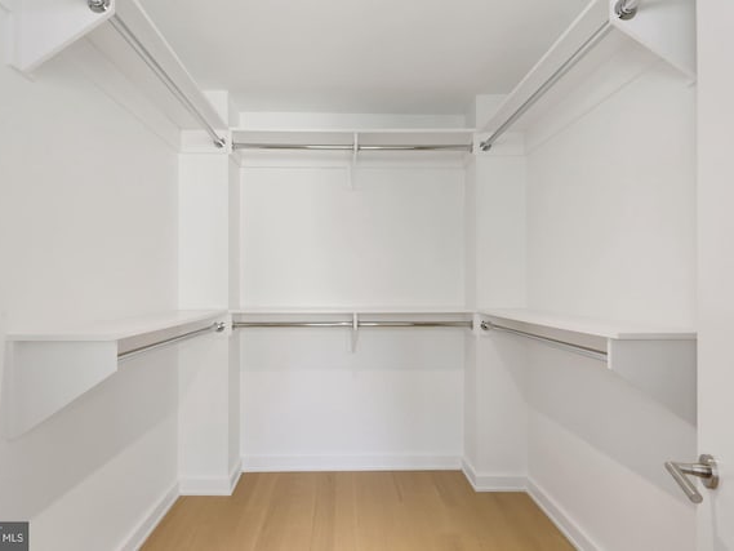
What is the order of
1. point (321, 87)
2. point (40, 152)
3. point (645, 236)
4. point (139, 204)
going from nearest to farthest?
point (40, 152)
point (645, 236)
point (139, 204)
point (321, 87)

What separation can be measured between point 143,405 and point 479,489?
1983mm

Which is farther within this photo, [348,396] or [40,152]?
[348,396]

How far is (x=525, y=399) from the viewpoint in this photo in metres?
2.70

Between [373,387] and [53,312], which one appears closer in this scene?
[53,312]

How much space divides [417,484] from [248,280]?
1703mm

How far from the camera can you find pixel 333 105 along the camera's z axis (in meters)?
2.80

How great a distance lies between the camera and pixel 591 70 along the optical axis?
1.90 metres

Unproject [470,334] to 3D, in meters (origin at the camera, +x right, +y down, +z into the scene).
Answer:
(0.67, 0.39, 2.82)

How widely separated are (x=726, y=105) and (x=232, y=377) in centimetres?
258

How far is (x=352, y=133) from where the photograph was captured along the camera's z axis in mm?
2532

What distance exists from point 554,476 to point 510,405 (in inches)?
18.2

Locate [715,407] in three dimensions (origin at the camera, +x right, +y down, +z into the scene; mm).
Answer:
(705, 267, 895)

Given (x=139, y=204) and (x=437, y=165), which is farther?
(x=437, y=165)

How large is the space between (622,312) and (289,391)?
2.03 metres

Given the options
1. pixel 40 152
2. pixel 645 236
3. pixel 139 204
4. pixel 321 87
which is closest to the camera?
pixel 40 152

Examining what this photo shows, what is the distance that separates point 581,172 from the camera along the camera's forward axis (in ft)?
6.85

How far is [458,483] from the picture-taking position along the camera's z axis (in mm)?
2723

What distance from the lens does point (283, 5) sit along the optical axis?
182 cm

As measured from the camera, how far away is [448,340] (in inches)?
117

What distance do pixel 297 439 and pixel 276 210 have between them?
1555 mm

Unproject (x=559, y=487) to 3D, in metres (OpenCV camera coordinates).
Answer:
(1.01, 1.11, 2.29)

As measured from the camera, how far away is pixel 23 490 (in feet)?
4.19
